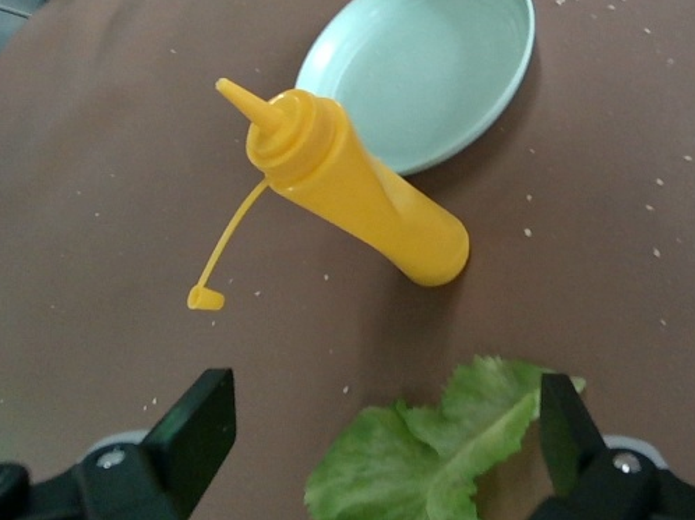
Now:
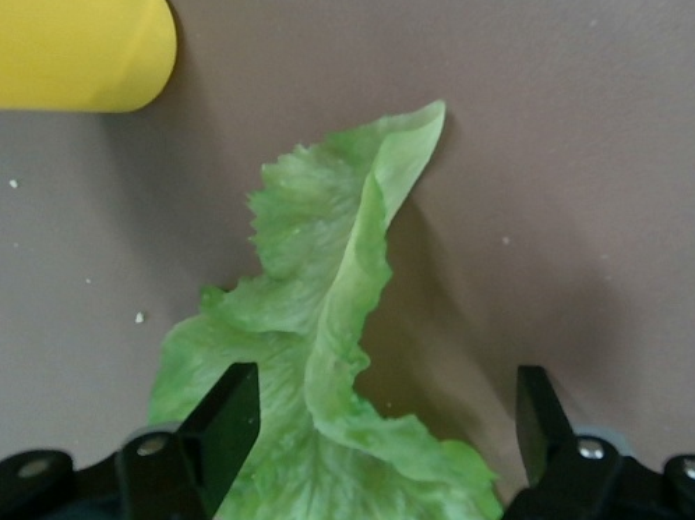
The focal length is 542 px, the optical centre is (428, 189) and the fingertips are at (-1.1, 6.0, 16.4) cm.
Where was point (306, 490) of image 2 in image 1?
out of view
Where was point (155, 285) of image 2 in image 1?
[363, 376]
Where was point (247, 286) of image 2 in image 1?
[426, 411]
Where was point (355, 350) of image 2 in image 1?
[472, 480]
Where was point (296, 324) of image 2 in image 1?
[442, 447]
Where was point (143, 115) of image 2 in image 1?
[425, 291]
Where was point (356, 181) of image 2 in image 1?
[517, 393]
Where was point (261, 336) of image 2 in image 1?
[415, 442]
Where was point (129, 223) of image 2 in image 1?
[375, 336]
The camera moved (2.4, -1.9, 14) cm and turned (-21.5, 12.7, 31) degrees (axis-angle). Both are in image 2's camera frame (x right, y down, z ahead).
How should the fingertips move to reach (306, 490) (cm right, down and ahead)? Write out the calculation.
Same point in image 1: out of view, so can't triangulate
Depth ≈ 16.9 cm
Right of the camera = (x - centre x) · depth / focal length = (306 - 428) · 16.9 / 542 = -3.8 cm
Down from the camera = (y - centre y) · depth / focal length = (490 - 189) · 16.9 / 542 = 9.4 cm
Offset = (right, down, depth) - fingertips = (-3.8, 9.4, 16.9) - (-1.1, 6.0, 16.4) = (-2.7, 3.4, 0.5) cm
Between the fingers? no
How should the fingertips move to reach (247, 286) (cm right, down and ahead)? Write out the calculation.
Same point in image 1: (426, 411)
Lens distortion: small
Corrected for the turn = (426, 411) rotated by (21.5, -12.7, -31) degrees = (369, 208)
Shift in x = 369 - 247 = 122 px
Pixels from centre = 369 - 428 = -59 px
Depth = (focal length · move right - pixels from centre · move ahead) / shift = (542 · 2.4 - (-59) · 14) / 122 = (1300.8 - (-826)) / 122 = 2126.8 / 122 = 17.4 cm
Right of the camera = (x - centre x) · depth / focal length = (247 - 428) · 17.4 / 542 = -5.8 cm
Down from the camera = (y - centre y) · depth / focal length = (286 - 189) · 17.4 / 542 = 3.1 cm
Offset = (right, down, depth) - fingertips = (-5.8, 3.1, 17.4) - (-1.1, 6.0, 16.4) = (-4.7, -2.9, 1.0) cm
Between the fingers? no
